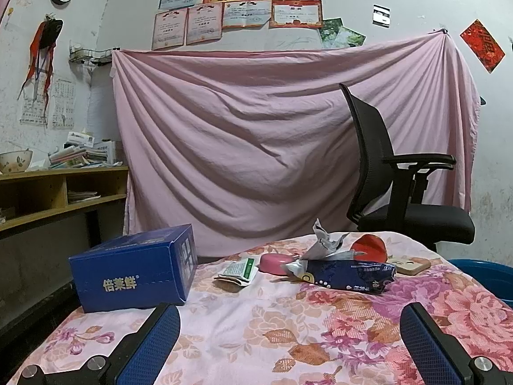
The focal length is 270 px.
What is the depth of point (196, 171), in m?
1.203
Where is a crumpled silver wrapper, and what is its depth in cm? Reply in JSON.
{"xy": [326, 241], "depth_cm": 34.4}
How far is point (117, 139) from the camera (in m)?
1.169
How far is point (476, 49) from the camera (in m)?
1.160
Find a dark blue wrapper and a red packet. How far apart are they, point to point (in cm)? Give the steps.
Dark blue wrapper: at (350, 276), depth ≈ 33.8 cm
Red packet: at (370, 244), depth ≈ 44.5 cm
Gap in the image plane ≈ 6.9 cm
Depth gap = 44.5 - 33.8 = 10.7 cm
Total distance = √(gap in the image plane² + depth gap²) = √(6.9² + 10.7²) = 12.7 cm
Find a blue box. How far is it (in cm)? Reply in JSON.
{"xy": [135, 271], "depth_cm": 27.0}
